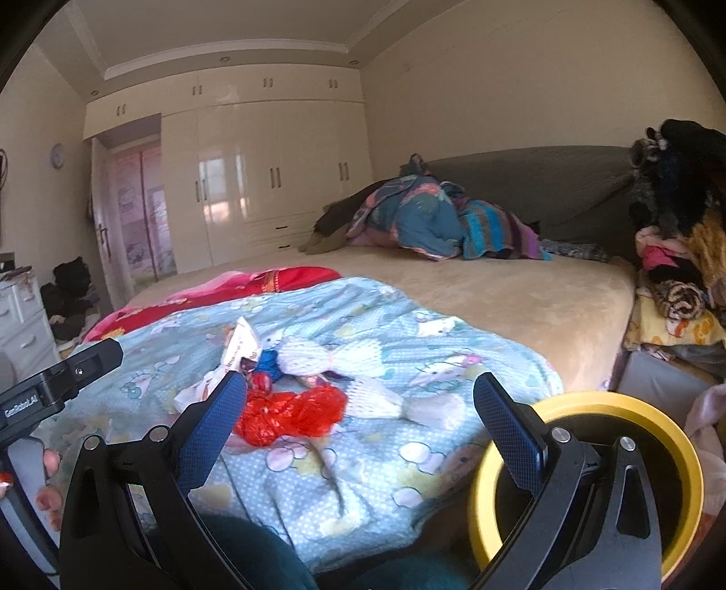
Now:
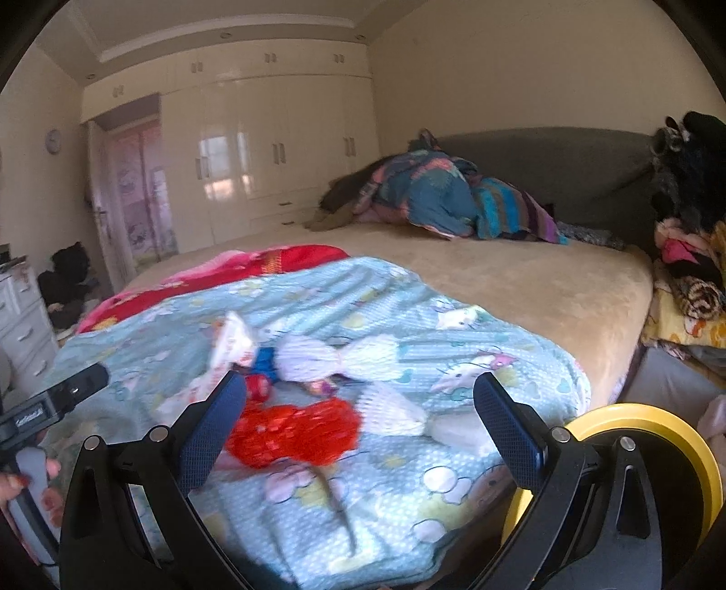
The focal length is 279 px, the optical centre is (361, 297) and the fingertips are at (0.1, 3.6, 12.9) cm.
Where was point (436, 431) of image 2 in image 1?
[411, 412]
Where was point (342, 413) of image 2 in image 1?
[333, 396]
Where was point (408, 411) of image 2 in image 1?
[387, 397]
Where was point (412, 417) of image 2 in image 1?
[391, 402]
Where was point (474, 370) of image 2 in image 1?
[449, 368]
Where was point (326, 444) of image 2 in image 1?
[319, 419]
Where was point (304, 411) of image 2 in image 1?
[301, 395]
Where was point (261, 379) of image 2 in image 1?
[263, 376]
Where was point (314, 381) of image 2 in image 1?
[310, 376]
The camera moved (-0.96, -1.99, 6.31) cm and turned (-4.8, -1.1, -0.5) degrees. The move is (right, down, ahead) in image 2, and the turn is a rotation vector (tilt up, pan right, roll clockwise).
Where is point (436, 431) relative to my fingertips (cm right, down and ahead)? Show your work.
Same point in image 1: (411, 412)
Lens distortion: too large to triangulate
Depth ~ 22.5 cm
Right of the camera ~ 6.8 cm
Down from the camera ~ 12.0 cm
Offset = (right, down, depth) - fingertips = (6.8, 12.0, 22.5) - (0.1, 3.6, 12.9) = (6.7, 8.4, 9.6) cm
Between the fingers? no
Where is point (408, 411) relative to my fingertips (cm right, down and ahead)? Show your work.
Same point in image 1: (387, 397)
Lens distortion: too large to triangulate
Depth ~ 24.3 cm
Right of the camera ~ 4.4 cm
Down from the camera ~ 10.7 cm
Offset = (right, down, depth) - fingertips = (4.4, 10.7, 24.3) - (0.1, 3.6, 12.9) = (4.3, 7.1, 11.4) cm
Between the fingers? no
